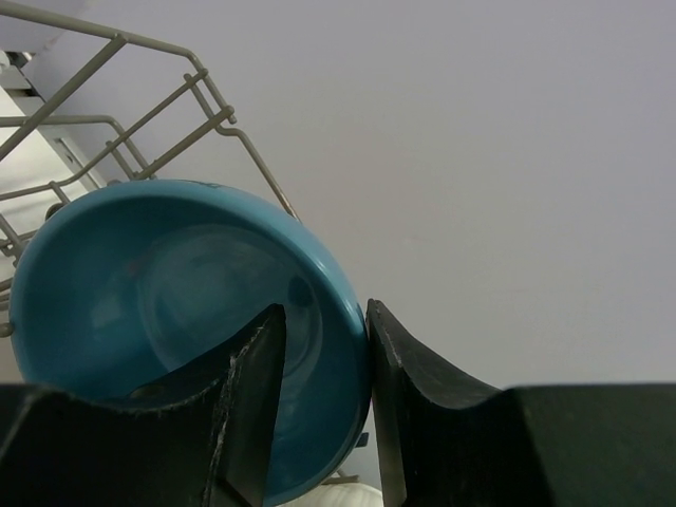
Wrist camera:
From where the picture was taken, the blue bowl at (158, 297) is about 17 cm away.
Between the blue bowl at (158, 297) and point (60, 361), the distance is 4 cm.
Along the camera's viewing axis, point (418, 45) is 32 cm out.
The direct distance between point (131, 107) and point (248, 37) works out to 13 cm.
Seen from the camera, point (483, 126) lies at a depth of 34 cm.
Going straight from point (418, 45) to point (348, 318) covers 28 cm.
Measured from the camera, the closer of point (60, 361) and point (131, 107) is point (60, 361).
